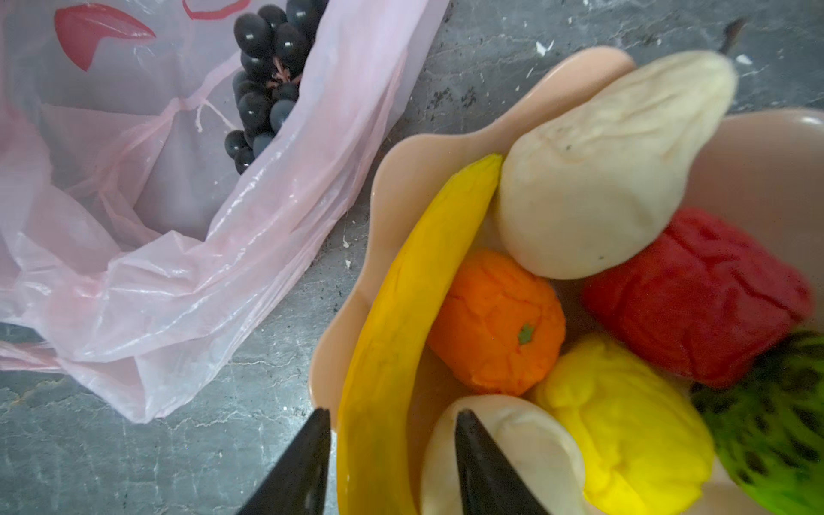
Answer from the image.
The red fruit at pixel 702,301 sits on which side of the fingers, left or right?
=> right
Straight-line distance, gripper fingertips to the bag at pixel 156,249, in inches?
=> 4.9 inches
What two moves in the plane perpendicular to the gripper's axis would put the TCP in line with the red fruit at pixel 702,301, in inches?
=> right 4.6 inches and up 1.0 inches
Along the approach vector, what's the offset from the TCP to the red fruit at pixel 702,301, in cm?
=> 2.8 centimeters
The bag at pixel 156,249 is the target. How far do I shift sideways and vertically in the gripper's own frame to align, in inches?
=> left 4.1 inches and up 1.3 inches
